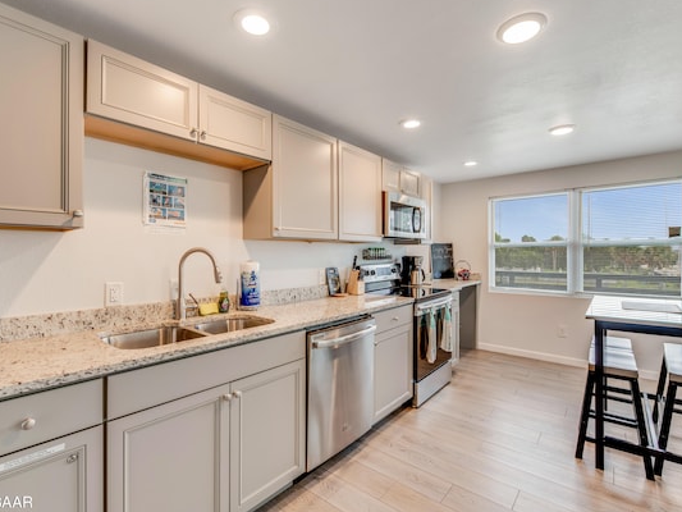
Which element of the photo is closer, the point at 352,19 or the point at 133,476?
the point at 133,476

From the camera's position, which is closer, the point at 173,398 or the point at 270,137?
the point at 173,398

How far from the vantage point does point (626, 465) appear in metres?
2.08

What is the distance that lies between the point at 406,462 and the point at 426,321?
1.12 meters

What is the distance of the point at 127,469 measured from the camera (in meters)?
1.18

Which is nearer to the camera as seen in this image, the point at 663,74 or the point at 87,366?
the point at 87,366

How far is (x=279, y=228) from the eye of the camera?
2.16 meters

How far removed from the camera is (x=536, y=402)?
115 inches

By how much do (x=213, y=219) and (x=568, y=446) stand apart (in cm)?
284

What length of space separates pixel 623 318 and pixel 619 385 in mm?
1860

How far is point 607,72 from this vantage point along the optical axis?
1.85 m

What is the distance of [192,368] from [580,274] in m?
4.22

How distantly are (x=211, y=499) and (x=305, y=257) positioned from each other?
1715mm

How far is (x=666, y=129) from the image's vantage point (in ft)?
8.96

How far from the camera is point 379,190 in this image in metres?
3.04

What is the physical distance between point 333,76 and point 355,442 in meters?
2.36

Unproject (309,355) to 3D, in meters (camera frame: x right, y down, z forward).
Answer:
(-0.18, 0.55, 1.84)

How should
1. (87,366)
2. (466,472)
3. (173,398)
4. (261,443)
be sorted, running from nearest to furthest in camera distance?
(87,366) → (173,398) → (261,443) → (466,472)

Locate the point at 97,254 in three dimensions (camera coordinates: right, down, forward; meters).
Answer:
(-1.23, -0.01, 1.67)

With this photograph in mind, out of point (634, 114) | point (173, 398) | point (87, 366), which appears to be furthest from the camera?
point (634, 114)

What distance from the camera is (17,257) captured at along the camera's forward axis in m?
1.44

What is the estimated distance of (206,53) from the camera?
1.66 meters

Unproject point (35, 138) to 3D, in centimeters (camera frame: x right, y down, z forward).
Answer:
(-116, -44, 125)
